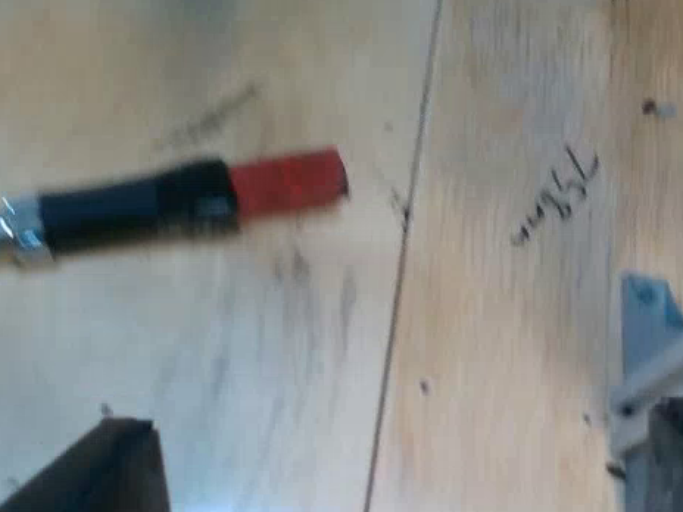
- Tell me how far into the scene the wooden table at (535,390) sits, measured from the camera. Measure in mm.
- 363 millimeters
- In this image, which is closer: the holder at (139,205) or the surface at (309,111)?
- The holder at (139,205)
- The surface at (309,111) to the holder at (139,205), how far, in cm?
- 10.1 centimeters
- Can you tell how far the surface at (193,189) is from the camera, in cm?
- 35.2 centimeters
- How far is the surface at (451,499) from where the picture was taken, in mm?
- 336 millimeters
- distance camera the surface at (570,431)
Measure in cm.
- 35.7 centimeters
